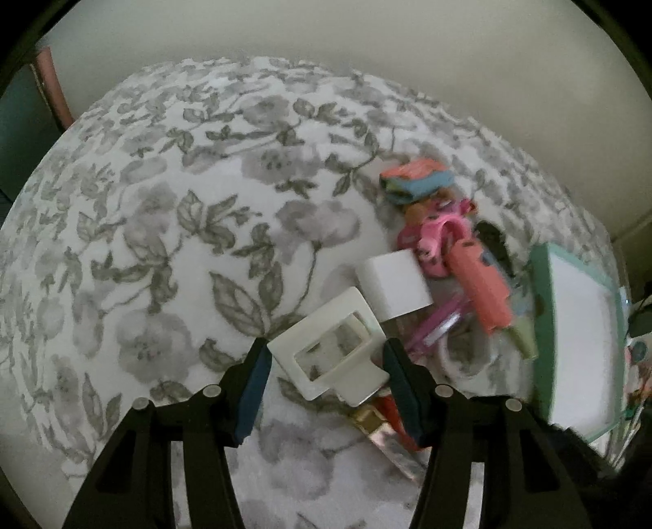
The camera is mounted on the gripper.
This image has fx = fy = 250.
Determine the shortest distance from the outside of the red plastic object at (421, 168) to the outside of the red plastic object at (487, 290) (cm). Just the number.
7.5
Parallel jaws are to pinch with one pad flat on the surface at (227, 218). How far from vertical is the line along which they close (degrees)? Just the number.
0
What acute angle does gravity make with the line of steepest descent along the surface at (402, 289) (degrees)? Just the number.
88
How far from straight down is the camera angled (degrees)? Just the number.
24
